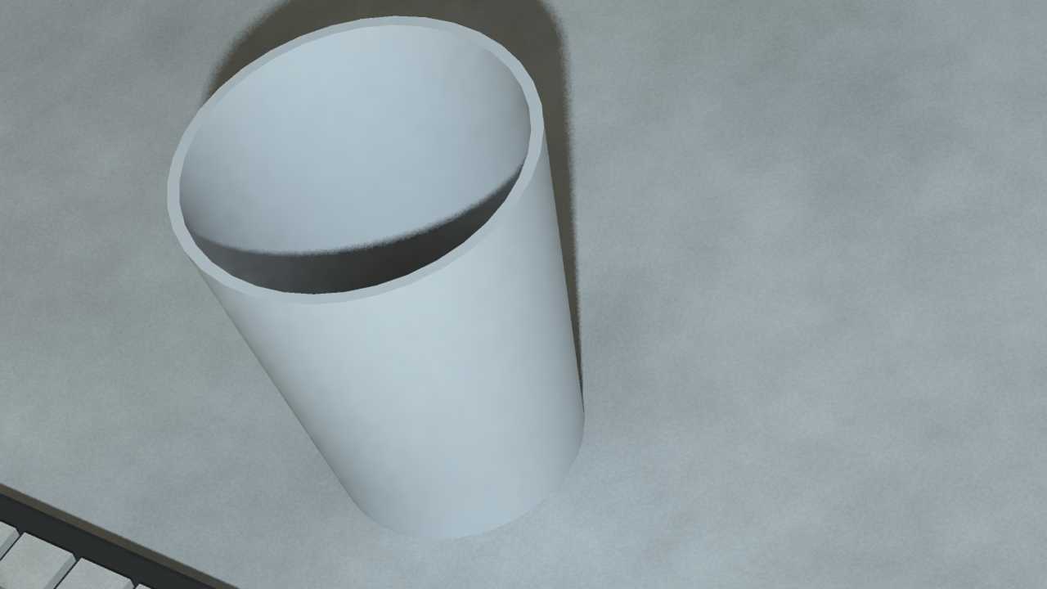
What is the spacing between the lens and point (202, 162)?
3.065ft

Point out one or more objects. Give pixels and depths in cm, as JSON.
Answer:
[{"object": "cup", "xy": [376, 201], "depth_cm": 97.6}]

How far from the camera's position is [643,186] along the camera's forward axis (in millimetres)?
1034

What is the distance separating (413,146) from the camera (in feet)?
3.17

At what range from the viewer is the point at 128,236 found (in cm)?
106.6

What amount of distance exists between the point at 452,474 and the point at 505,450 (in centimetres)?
1.4

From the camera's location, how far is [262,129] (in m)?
0.95

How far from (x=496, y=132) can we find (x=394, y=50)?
0.03 metres

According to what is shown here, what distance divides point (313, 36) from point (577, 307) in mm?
113

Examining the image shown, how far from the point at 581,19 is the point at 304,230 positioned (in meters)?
0.14

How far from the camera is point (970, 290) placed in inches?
38.79

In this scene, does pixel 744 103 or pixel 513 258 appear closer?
pixel 513 258

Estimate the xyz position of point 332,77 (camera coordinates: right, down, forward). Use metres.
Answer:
(-0.046, -0.052, 0.951)

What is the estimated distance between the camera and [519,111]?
928mm

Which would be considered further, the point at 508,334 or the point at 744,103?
the point at 744,103

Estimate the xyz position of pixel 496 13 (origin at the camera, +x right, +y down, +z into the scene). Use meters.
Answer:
(-0.008, -0.078, 1.091)

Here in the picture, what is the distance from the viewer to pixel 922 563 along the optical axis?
933 millimetres
